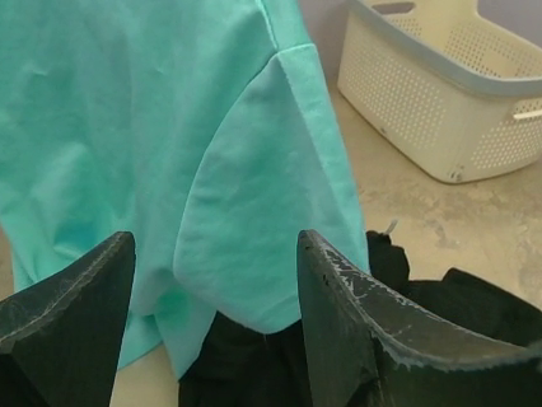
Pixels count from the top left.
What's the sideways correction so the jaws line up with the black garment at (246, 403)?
Right by 11 millimeters

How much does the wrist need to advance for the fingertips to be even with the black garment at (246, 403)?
53 millimeters

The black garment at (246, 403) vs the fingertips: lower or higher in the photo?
Lower

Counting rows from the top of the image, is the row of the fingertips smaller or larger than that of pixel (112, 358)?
Smaller

